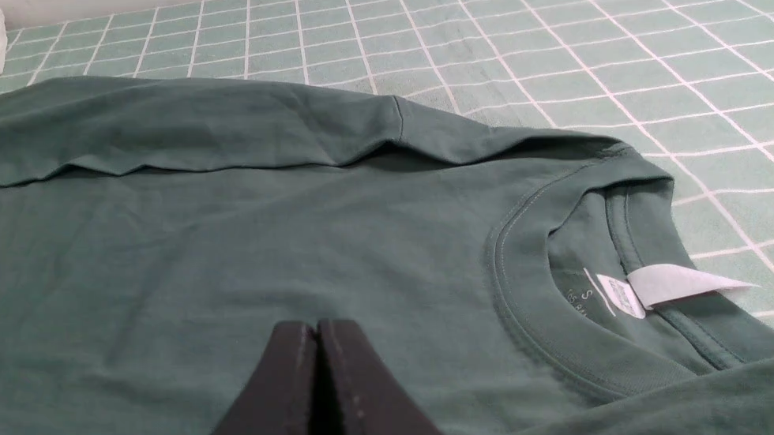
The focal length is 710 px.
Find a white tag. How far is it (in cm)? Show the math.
Position in the image: (620, 294)
Endpoints: (608, 276), (638, 317)
Apparent size = √((638 - 608)² + (317 - 276)²) = 51 px
Real size ≈ 2.3 cm
Depth = focal length × real size / apparent size = 710 × 2.3 / 51 = 32.0 cm
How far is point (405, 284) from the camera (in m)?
0.352
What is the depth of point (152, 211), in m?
0.439
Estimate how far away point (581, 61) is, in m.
0.521
